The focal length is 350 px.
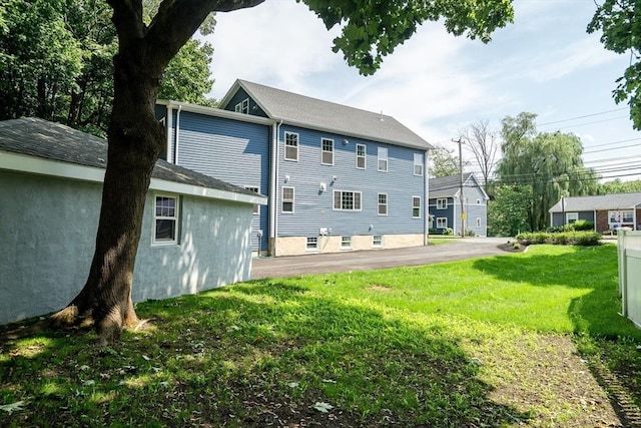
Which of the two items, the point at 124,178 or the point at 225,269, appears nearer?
the point at 124,178

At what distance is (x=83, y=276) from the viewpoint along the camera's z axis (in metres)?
5.94

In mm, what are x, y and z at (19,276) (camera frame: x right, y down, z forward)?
(-4379, 903, 5148)

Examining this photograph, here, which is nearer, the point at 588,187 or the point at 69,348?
the point at 69,348

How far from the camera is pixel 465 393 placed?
357 cm

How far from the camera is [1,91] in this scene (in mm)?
16422

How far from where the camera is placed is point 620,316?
623 centimetres

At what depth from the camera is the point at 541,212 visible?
34.2 metres

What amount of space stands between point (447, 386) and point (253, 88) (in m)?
17.4

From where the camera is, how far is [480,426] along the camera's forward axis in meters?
2.97

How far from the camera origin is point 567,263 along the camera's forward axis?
40.5 feet

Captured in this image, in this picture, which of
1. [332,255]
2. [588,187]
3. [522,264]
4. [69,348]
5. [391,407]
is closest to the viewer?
[391,407]

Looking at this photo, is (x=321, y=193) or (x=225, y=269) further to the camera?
(x=321, y=193)

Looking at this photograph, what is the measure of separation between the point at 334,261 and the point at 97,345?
34.5ft

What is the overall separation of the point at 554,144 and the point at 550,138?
0.90 m

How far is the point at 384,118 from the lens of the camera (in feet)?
78.9

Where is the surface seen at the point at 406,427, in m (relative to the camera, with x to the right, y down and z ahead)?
(0.70, 1.74, 2.89)

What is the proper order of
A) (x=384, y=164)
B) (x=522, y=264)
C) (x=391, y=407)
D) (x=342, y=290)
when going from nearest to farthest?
(x=391, y=407)
(x=342, y=290)
(x=522, y=264)
(x=384, y=164)

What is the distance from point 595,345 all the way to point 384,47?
520 centimetres

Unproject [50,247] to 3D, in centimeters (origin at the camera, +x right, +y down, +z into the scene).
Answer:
(-417, 51, 547)

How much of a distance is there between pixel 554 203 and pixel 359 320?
115 ft

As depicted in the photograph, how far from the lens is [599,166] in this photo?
103 ft

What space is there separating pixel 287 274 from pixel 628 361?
7850 mm
